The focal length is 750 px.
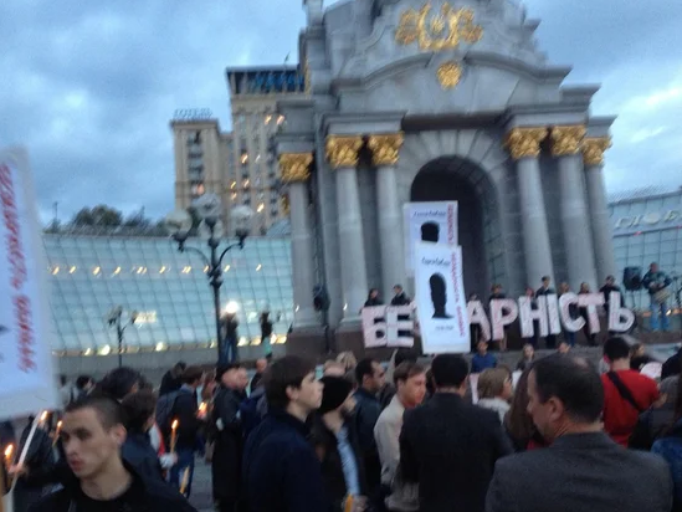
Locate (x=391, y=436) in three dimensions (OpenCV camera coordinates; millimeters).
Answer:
(389, 1382, 5737)

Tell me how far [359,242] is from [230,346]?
17.5 ft

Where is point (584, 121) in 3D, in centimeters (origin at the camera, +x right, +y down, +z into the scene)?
(750, -415, 2311)

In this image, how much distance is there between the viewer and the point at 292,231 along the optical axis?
23919mm

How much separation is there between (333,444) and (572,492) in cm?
259

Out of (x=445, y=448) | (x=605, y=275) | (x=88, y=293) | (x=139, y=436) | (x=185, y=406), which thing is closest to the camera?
(x=445, y=448)

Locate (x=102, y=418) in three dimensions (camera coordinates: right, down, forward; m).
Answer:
(-1.06, 0.72, 3.33)

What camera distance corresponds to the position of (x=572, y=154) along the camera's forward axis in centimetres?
2311

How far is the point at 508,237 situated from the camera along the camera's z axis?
23.4 meters

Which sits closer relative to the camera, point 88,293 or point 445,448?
point 445,448

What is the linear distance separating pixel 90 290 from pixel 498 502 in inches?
2259

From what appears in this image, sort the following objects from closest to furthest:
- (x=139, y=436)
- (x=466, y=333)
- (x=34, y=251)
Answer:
1. (x=34, y=251)
2. (x=139, y=436)
3. (x=466, y=333)

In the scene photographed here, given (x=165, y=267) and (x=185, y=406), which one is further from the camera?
(x=165, y=267)

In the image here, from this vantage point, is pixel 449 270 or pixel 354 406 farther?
pixel 449 270

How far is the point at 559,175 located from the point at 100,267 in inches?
1706

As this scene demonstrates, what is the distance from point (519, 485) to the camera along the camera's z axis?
116 inches

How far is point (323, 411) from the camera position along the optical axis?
17.4ft

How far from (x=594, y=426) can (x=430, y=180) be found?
23314 mm

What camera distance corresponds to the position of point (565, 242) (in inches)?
906

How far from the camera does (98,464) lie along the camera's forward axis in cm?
319

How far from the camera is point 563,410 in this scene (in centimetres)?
319

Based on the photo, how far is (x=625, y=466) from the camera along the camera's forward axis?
301cm

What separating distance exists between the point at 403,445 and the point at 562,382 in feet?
6.55
